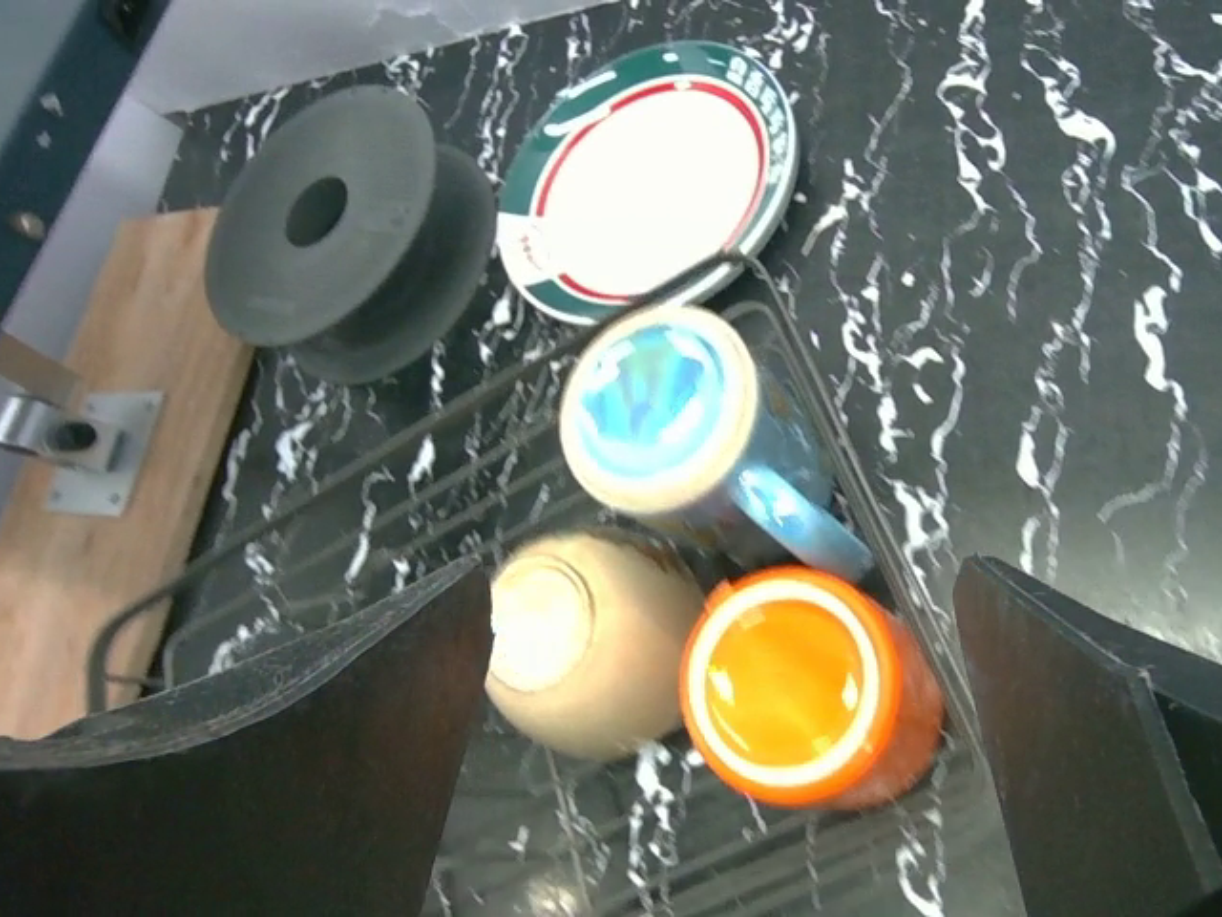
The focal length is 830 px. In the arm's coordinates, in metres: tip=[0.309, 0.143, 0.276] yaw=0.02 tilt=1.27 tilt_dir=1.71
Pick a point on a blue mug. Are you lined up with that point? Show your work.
Blue mug: at (692, 449)
Where the gripper would land if it went straight down: (878, 671)
Error right in the picture ~ -0.055 m
Error up in the picture ~ 0.079 m
Picture right, in the arm's axes = (cos(yaw), sin(yaw)) = (cos(0.02), sin(0.02)) = (1.000, 0.020)
Picture up, in the arm's axes = (-sin(yaw), cos(yaw)) = (-0.020, 1.000)
Move = error right * picture right + error up * picture up = -0.055 * (1.000, 0.020) + 0.079 * (-0.020, 1.000) = (-0.057, 0.078) m
Target = tip + move = (0.309, 0.143) + (-0.057, 0.078) = (0.252, 0.221) m
Distance to move = sqrt((-0.057)**2 + 0.078**2) = 0.097 m
Lined up (within 0.02 m)? 0.097 >= 0.02, so no
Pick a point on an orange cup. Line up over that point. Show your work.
Orange cup: at (810, 696)
Where the gripper would land if it went straight down: (878, 671)
Error right in the picture ~ -0.025 m
Error up in the picture ~ -0.006 m
Picture right, in the arm's axes = (cos(yaw), sin(yaw)) = (cos(0.02), sin(0.02)) = (1.000, 0.020)
Picture up, in the arm's axes = (-sin(yaw), cos(yaw)) = (-0.020, 1.000)
Move = error right * picture right + error up * picture up = -0.025 * (1.000, 0.020) + (-0.006) * (-0.020, 1.000) = (-0.025, -0.007) m
Target = tip + move = (0.309, 0.143) + (-0.025, -0.007) = (0.284, 0.136) m
Distance to move = sqrt((-0.025)**2 + (-0.007)**2) = 0.026 m
Lined up to begin with (within 0.02 m)? 0.026 >= 0.02, so no
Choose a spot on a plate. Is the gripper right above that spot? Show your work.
Plate: at (653, 167)
Where the gripper would land if it went straight down: (878, 671)
Error right in the picture ~ -0.137 m
Error up in the picture ~ 0.332 m
Picture right, in the arm's axes = (cos(yaw), sin(yaw)) = (cos(0.02), sin(0.02)) = (1.000, 0.020)
Picture up, in the arm's axes = (-sin(yaw), cos(yaw)) = (-0.020, 1.000)
Move = error right * picture right + error up * picture up = -0.137 * (1.000, 0.020) + 0.332 * (-0.020, 1.000) = (-0.144, 0.329) m
Target = tip + move = (0.309, 0.143) + (-0.144, 0.329) = (0.165, 0.472) m
Distance to move = sqrt((-0.144)**2 + 0.329**2) = 0.359 m
Lined up (within 0.02 m)? 0.359 >= 0.02, so no
